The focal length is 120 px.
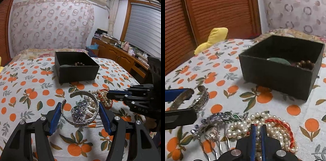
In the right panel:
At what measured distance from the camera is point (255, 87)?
22.8 centimetres

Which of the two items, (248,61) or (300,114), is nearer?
(300,114)

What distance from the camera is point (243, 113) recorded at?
0.184 meters

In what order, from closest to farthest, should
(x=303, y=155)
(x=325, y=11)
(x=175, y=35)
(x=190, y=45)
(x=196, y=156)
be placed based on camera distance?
(x=303, y=155), (x=196, y=156), (x=175, y=35), (x=190, y=45), (x=325, y=11)

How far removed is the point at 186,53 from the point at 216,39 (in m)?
0.359

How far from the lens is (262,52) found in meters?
0.270

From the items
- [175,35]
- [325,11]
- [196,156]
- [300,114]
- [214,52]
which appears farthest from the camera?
[325,11]

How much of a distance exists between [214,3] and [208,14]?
11.5cm

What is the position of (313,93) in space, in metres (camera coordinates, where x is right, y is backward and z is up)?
(0.114, -0.186, -0.020)

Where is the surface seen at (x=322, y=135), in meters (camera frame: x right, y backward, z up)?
(0.099, -0.125, -0.069)

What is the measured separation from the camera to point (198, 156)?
0.136m

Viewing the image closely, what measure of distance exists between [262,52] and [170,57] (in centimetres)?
76.2

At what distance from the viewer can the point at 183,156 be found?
0.454ft

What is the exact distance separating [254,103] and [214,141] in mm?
86

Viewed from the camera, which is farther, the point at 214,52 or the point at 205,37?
the point at 205,37

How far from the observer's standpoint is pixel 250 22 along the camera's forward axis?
1.280m

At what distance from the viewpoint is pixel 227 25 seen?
3.433ft

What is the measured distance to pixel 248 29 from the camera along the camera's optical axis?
1.277 meters

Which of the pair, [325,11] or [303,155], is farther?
[325,11]

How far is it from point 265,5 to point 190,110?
2422 millimetres

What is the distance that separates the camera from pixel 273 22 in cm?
213.5

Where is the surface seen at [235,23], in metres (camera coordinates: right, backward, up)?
(-0.105, -1.120, 0.555)

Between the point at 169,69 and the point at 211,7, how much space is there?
0.567 m
